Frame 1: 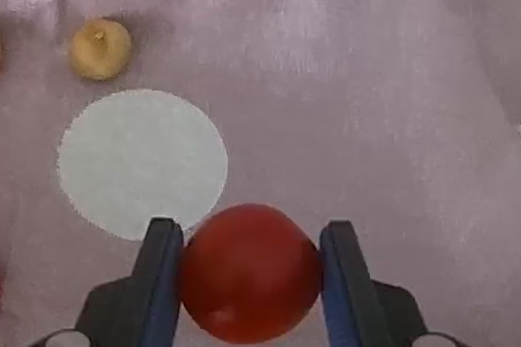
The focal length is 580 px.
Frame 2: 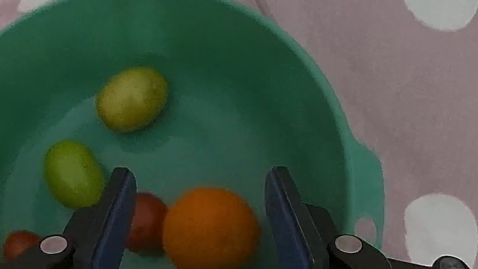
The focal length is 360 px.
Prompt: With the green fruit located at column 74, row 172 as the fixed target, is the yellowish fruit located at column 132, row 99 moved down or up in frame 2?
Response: down

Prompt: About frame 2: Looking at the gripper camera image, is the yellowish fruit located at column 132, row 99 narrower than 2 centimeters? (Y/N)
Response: N

